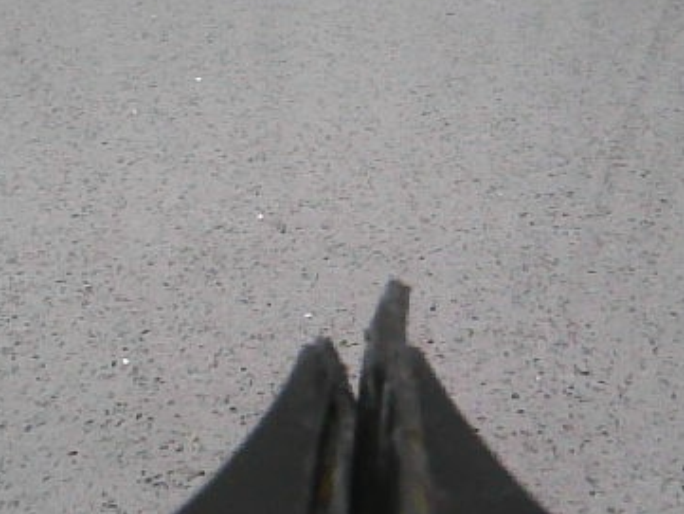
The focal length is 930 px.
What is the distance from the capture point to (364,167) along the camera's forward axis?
1.518 ft

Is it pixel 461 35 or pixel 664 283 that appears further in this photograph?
pixel 461 35

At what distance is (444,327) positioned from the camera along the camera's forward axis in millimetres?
367

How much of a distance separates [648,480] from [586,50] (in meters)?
0.332

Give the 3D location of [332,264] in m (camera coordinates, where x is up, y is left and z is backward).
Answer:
(-0.003, 0.004, -0.401)

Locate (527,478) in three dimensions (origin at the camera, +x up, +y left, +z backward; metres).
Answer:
(-0.072, -0.061, -0.307)

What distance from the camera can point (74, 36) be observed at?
595mm

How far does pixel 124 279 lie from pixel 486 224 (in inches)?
6.33

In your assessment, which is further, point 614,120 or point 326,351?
point 614,120

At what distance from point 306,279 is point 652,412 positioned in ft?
0.483

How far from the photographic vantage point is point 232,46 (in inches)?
22.82

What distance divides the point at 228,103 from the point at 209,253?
0.140m

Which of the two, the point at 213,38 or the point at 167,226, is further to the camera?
the point at 213,38

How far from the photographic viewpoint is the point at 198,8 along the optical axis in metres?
0.631

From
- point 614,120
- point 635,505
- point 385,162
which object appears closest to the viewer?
point 635,505

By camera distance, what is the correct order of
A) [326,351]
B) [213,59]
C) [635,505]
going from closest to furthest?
[326,351]
[635,505]
[213,59]

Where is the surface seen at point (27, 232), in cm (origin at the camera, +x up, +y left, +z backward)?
(1.1, 14.2, -42.5)

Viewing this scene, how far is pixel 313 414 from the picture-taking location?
9.5 centimetres

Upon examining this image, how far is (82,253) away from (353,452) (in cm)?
32.7

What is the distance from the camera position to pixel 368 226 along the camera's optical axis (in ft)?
1.383

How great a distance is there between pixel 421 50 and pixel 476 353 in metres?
0.271

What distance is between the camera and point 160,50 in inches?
22.70

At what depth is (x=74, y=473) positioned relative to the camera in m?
0.316
